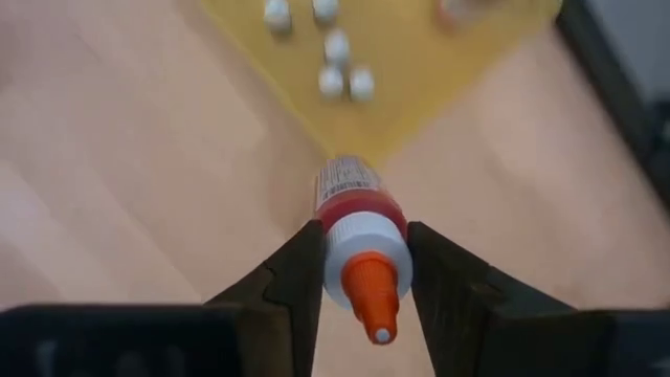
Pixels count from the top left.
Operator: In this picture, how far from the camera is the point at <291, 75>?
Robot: 27.6 cm.
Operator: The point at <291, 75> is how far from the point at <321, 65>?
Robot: 2.6 cm.
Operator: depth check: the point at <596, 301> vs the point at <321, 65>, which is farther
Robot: The point at <596, 301>.
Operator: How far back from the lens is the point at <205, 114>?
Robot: 27.6 cm.
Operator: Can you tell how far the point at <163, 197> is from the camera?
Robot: 28.4 cm.
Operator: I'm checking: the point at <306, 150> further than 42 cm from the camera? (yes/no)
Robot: No.
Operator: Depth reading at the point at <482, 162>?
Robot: 29.5 cm.
